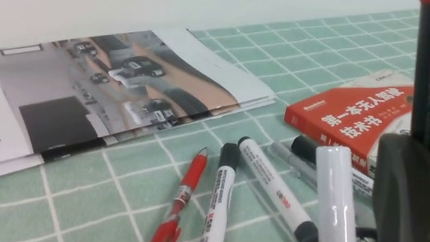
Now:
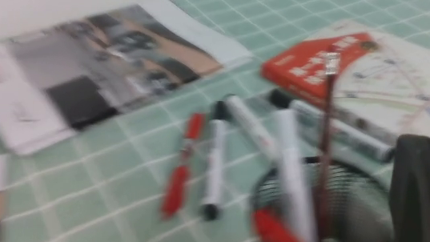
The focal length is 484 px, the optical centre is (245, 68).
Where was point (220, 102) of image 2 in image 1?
[233, 146]
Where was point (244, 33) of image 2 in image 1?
[268, 73]
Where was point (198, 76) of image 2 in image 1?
[209, 112]
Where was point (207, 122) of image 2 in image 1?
[214, 167]
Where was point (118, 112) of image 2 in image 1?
[105, 143]
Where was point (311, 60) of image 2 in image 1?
[348, 109]
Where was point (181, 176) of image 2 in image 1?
[169, 236]
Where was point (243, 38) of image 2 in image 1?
[267, 78]
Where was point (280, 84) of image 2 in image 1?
[308, 133]
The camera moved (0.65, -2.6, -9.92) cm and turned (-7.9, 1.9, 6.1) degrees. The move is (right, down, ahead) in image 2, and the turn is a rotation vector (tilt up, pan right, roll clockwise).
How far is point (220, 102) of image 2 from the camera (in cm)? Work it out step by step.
In image 1: (233, 146)
Lens distortion: small
Corrected for the turn = (233, 146) rotated by (7.9, -1.9, -6.1) degrees = (222, 80)
Shift in y = 80 - 102 = -22 px
Pixels from centre = 80 - 68 = 12 px
Depth = (focal length * move down - pixels from centre * move ahead) / shift = (484 * (-2.6) - 12 * (-9.92)) / (-22) = (-1258.4 - (-119.04)) / (-22) = -1139.36 / (-22) = 51.8 cm
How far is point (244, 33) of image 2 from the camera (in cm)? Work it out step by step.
In image 1: (268, 73)
Lens distortion: small
Corrected for the turn = (268, 73) rotated by (7.9, -1.9, -6.1) degrees = (249, 4)
Shift in y = 4 - 33 = -29 px
Pixels from centre = 4 - 68 = -64 px
Depth = (focal length * move down - pixels from centre * move ahead) / shift = (484 * (-2.6) - (-64) * (-9.92)) / (-29) = (-1258.4 - 634.88) / (-29) = -1893.28 / (-29) = 65.3 cm
